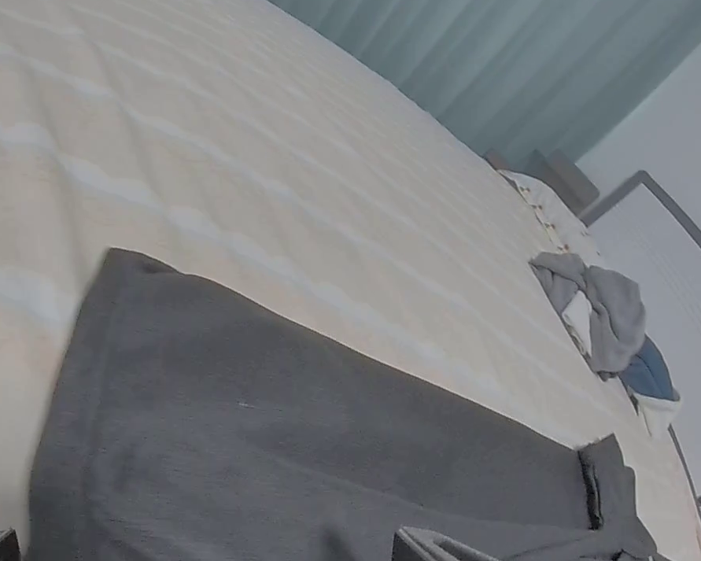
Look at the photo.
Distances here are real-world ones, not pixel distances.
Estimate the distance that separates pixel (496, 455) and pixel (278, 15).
Approximately 1032 millimeters.
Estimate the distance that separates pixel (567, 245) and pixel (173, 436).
Approximately 1392 millimeters.
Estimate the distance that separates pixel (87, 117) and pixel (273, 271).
Approximately 127 millimeters.
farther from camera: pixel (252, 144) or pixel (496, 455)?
Pixel (252, 144).
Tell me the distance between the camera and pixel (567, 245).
Approximately 1277 millimeters.
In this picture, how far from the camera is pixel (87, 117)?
Approximately 176 millimeters.
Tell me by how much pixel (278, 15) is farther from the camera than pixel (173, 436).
Approximately 818 millimeters.
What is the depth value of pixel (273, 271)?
Approximately 200 millimeters.
